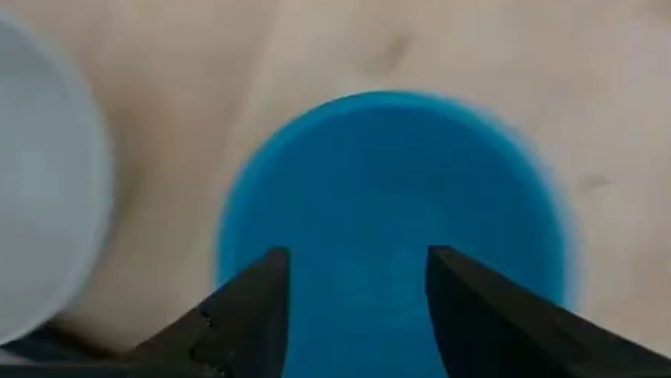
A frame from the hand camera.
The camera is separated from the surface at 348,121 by 21 cm.
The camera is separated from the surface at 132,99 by 28 cm.
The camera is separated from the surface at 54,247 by 28 cm.
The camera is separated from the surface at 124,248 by 28 cm.
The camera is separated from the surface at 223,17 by 28 cm.
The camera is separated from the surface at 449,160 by 23 cm.
